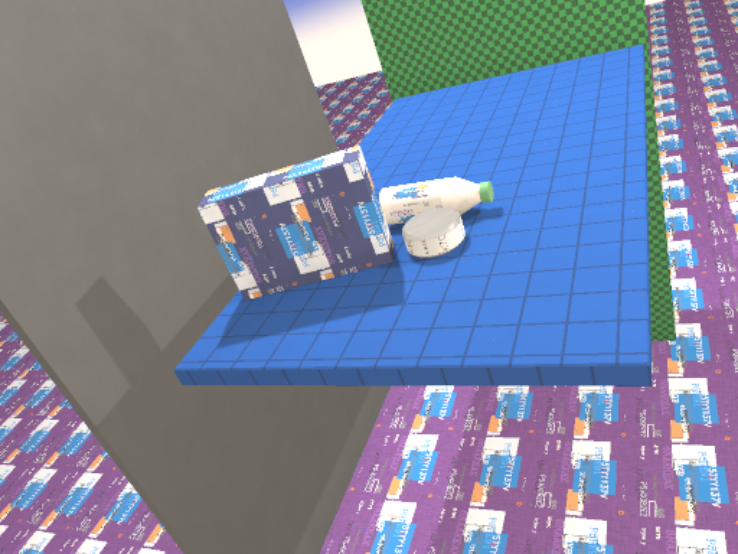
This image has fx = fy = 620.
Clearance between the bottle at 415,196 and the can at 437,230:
8 mm
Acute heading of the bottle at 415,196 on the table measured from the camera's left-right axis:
20 deg
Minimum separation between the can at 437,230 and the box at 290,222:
21 mm
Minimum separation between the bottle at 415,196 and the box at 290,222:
40 mm
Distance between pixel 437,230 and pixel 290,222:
201 mm
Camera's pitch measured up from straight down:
61 deg
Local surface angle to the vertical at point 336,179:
0 deg
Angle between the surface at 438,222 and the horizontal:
1 deg
